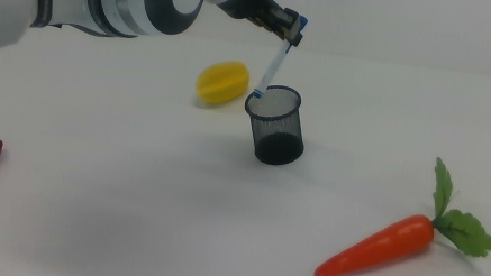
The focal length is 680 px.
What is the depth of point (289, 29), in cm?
94.4
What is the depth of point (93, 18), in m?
0.831
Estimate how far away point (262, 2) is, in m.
0.928
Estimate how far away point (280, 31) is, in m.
0.993
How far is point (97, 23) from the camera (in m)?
0.834
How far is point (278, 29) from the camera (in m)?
0.989
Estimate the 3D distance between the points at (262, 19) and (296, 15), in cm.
5.1
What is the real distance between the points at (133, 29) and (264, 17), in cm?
22.2
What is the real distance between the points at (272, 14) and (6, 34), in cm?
41.5
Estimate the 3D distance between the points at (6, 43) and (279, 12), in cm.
41.2
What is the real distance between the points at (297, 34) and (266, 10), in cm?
9.8
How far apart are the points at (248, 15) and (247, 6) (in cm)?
1.8
